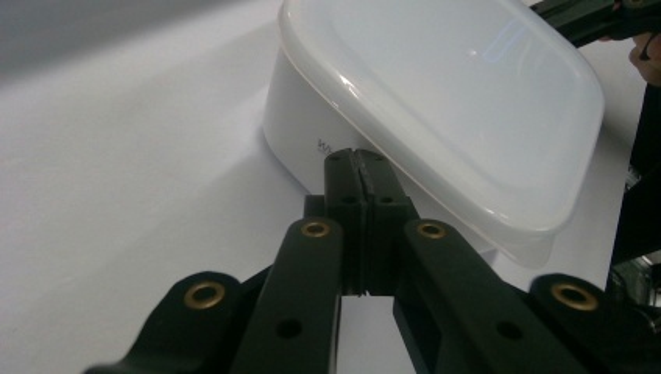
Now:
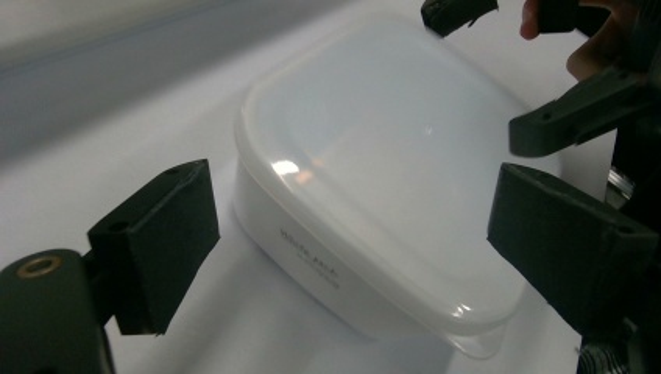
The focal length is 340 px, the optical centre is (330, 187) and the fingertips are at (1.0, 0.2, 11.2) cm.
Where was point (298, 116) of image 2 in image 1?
[345, 16]
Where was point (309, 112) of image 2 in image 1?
[355, 15]
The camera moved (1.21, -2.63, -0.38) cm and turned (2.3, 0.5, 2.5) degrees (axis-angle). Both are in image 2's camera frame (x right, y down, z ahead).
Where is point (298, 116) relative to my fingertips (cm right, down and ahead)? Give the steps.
In image 1: (345, 16)
Lens distortion: small
Without the rotation = (345, 16) rotated by (-2.3, -0.5, -2.5) degrees = (335, 32)
Shift in y = 32 - 116 = -84 px
Pixels from centre = 32 - 187 = -155 px
Depth = (focal length * move down - pixels from centre * move ahead) / shift = (340 * (-2.63) - (-155) * (-0.38)) / (-84) = (-894.2 - 58.9) / (-84) = -953.1 / (-84) = 11.3 cm
Right of the camera = (x - centre x) * depth / focal length = (298 - 330) * 11.3 / 340 = -1.1 cm
Down from the camera = (y - centre y) * depth / focal length = (116 - 187) * 11.3 / 340 = -2.4 cm
Offset = (right, down, depth) - fingertips = (-1.1, -2.4, 11.3) - (1.0, 0.2, 11.2) = (-2.1, -2.6, 0.1) cm
Between the fingers? no
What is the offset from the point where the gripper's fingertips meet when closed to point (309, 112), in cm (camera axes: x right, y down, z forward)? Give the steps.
In image 1: (355, 15)
Lens distortion: small
Without the rotation = (355, 15) rotated by (-2.3, -0.5, -2.5) degrees = (344, 31)
Shift in y = 31 - 112 = -81 px
Pixels from centre = 31 - 187 = -156 px
Depth = (focal length * move down - pixels from centre * move ahead) / shift = (340 * (-2.63) - (-156) * (-0.38)) / (-81) = (-894.2 - 59.28) / (-81) = -953.48 / (-81) = 11.8 cm
Right of the camera = (x - centre x) * depth / focal length = (309 - 330) * 11.8 / 340 = -0.7 cm
Down from the camera = (y - centre y) * depth / focal length = (112 - 187) * 11.8 / 340 = -2.6 cm
Offset = (right, down, depth) - fingertips = (-0.7, -2.6, 11.8) - (1.0, 0.2, 11.2) = (-1.7, -2.8, 0.6) cm
Between the fingers? no
